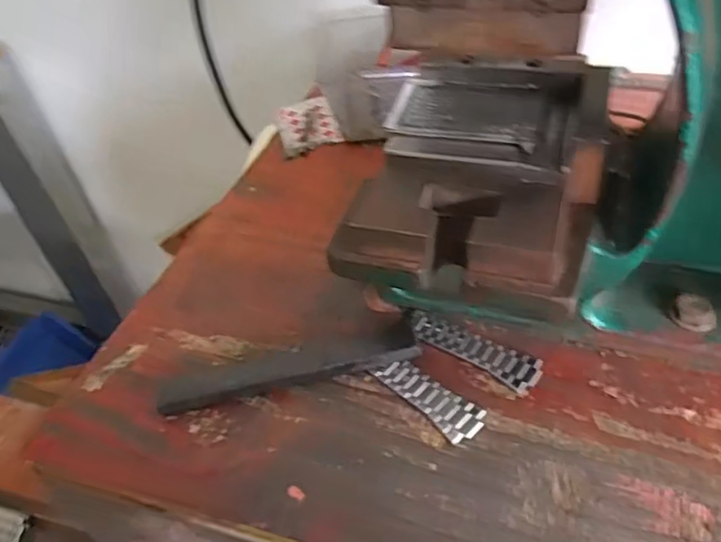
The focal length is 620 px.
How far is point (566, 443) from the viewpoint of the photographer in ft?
1.077

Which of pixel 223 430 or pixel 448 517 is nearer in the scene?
pixel 448 517

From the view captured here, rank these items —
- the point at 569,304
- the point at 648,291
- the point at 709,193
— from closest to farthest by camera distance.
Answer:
the point at 569,304 → the point at 709,193 → the point at 648,291

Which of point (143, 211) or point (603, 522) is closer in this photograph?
point (603, 522)

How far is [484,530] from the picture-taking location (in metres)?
0.306

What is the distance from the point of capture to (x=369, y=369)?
1.227 feet

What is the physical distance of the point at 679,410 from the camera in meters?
0.331

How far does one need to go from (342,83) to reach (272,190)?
11.6cm

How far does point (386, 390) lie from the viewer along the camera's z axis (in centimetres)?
36.6

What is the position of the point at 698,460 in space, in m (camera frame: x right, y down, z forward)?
(0.169, 0.094, 0.310)

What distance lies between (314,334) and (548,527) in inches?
6.65

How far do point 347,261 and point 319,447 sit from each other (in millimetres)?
103

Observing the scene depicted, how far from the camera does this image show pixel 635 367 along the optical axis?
353mm

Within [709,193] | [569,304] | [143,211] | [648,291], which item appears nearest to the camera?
[569,304]

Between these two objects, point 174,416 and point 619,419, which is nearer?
point 619,419

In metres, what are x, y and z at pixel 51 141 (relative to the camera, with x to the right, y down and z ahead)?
(-0.484, -0.205, 0.995)

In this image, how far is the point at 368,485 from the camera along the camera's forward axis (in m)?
0.328

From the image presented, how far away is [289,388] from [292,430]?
0.027 meters

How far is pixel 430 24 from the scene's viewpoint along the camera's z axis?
1.018ft

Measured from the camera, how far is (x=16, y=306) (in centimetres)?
143.0

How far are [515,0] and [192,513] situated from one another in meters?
0.306

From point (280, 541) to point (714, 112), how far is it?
1.009 feet

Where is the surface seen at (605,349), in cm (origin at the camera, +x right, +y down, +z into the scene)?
(14.4, 4.6, 36.3)
